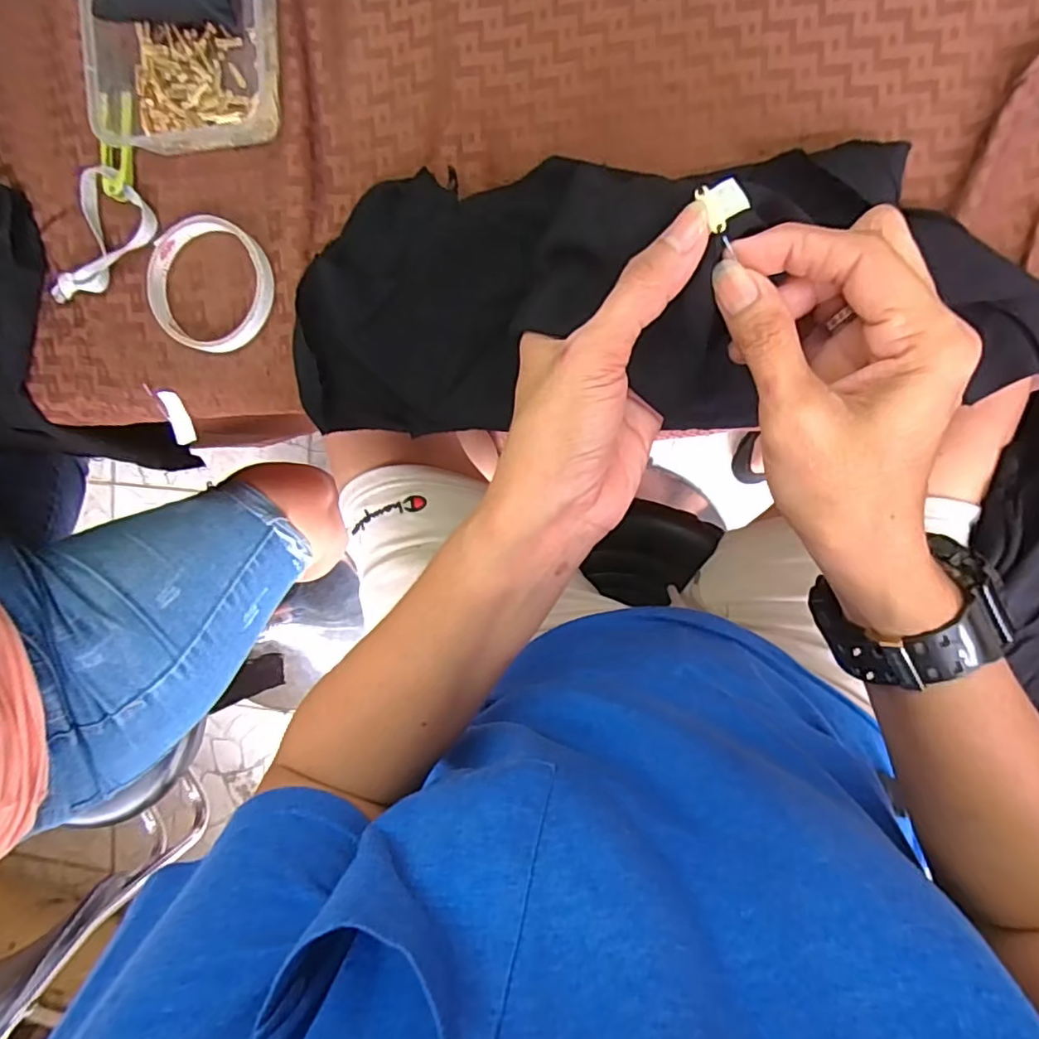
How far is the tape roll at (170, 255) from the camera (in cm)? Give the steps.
Endpoints: (211, 215), (211, 355)
True size ≈ 9.3 cm
Size in the image = 355 - 215 = 140 px
Focal length ≈ 590 px
Depth = focal length * true size / size in the image = 590 * 9.3 / 140 = 39.2 cm
